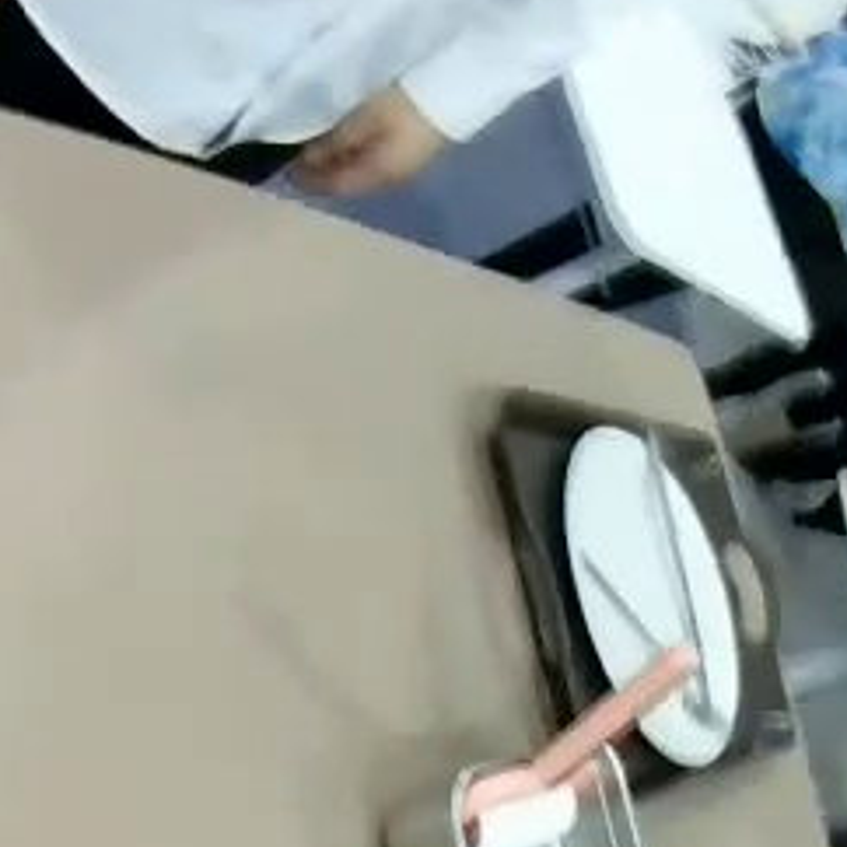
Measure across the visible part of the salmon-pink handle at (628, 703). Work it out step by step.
Actual size: about 10.5 cm
Endpoints: (537, 776), (694, 652)
Size in the image = sqrt((694 - 537)^2 + (776 - 652)^2) = 200 px
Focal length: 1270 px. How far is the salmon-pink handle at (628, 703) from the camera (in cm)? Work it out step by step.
Depth = focal length * actual size / size in the image = 1270 * 10.5 / 200 = 66.7 cm
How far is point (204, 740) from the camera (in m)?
0.562
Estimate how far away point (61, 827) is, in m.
0.485
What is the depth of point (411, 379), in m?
0.788
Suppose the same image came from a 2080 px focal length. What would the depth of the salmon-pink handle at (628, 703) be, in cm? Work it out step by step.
Depth = focal length * actual size / size in the image = 2080 * 10.5 / 200 = 109.2 cm
